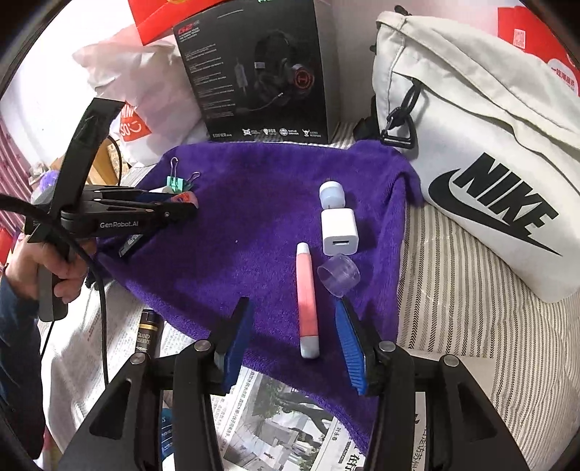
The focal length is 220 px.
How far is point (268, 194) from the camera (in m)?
0.235
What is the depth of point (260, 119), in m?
0.286
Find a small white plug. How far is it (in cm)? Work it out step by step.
Pixel: (332, 194)
Opposite edges: (319, 196), (344, 193)
Apparent span = √((344 − 319)² + (196 − 193)²) = 25 px
True span ≈ 2.3 cm
Depth = focal length × true span / apparent span = 220 × 2.3 / 25 = 20.2 cm
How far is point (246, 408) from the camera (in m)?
0.124
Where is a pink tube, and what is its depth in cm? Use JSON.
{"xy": [307, 301], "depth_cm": 14.6}
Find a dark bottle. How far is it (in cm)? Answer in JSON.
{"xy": [147, 333], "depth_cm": 15.5}
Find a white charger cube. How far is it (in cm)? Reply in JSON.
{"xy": [339, 232], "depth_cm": 16.1}
